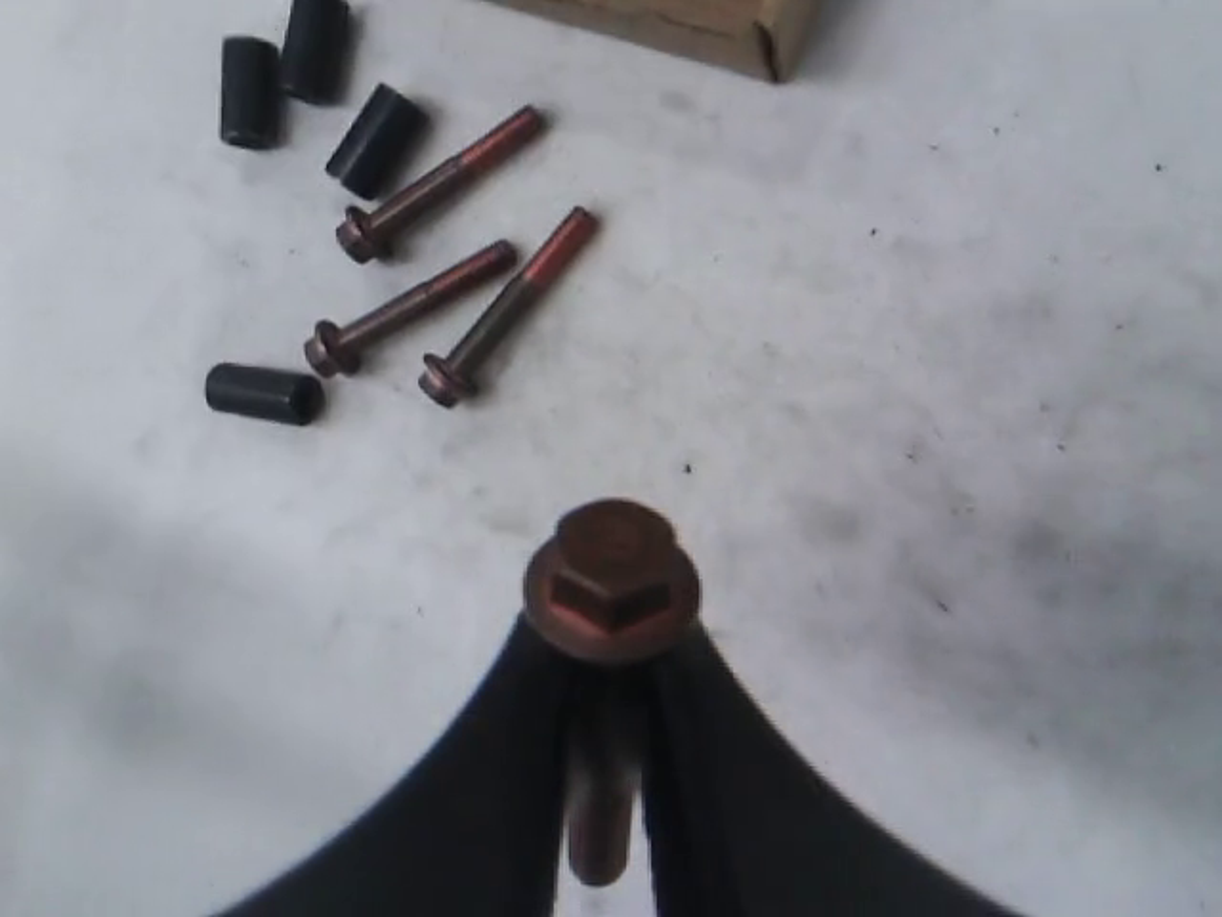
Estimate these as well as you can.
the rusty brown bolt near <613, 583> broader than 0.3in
Yep
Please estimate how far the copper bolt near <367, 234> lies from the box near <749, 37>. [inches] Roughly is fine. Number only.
5
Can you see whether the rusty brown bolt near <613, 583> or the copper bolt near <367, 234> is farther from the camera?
copper bolt
